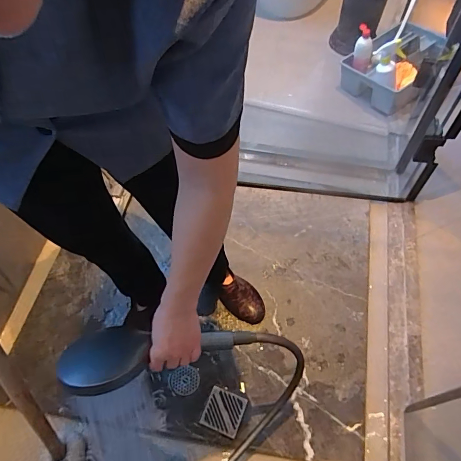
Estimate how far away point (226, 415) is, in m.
0.895
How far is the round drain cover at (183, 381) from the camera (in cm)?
93.9
